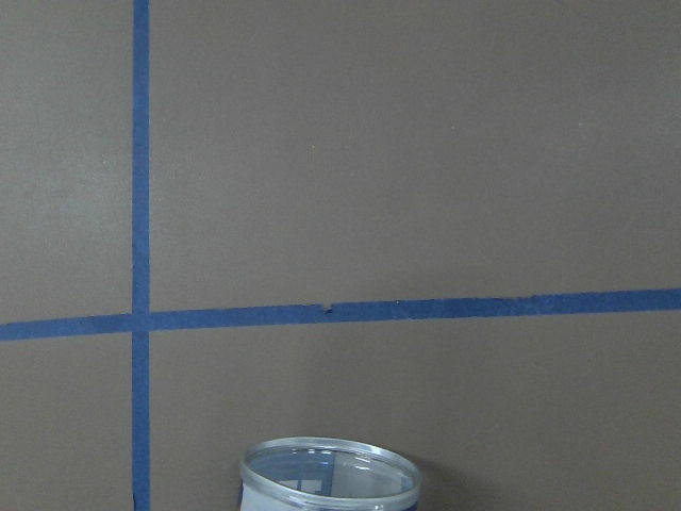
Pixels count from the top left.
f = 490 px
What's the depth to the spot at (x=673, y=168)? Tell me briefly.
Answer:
24.2cm or so.
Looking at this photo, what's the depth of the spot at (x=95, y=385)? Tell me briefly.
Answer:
Depth: 27.0cm.
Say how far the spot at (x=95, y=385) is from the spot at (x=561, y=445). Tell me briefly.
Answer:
roughly 24.2cm
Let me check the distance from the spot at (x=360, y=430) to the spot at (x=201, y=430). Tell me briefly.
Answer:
Roughly 8.3cm in a straight line.
